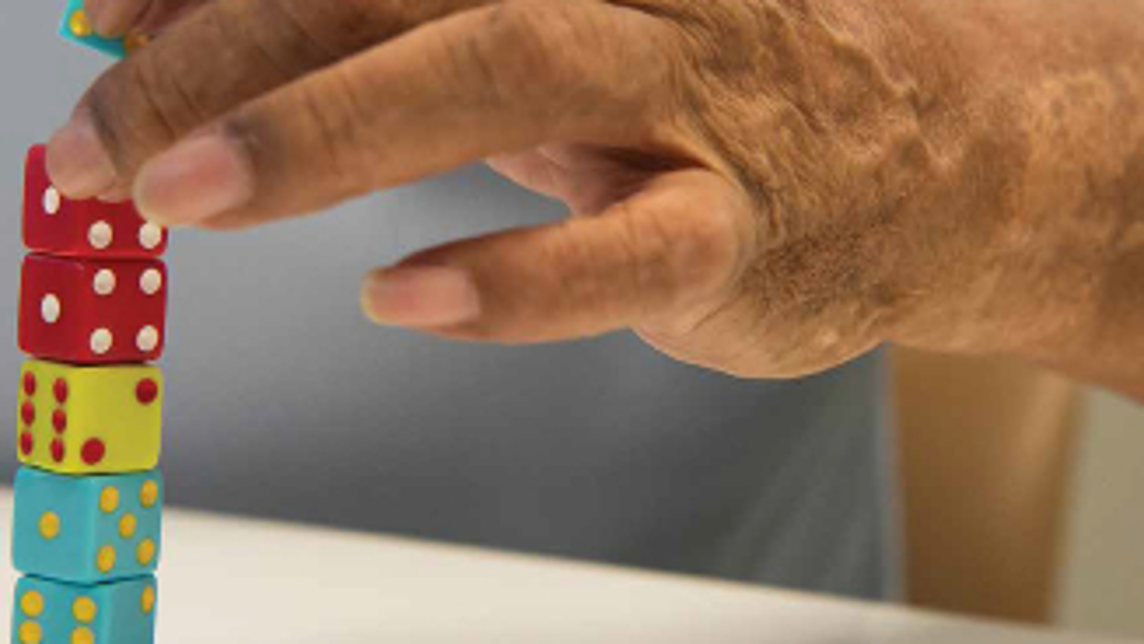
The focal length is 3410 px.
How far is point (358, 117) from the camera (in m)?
0.47
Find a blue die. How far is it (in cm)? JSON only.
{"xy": [85, 526], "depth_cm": 51.0}
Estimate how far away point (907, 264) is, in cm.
56.1
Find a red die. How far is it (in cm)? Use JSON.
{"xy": [92, 309], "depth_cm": 51.1}
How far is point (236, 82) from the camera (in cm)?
48.2
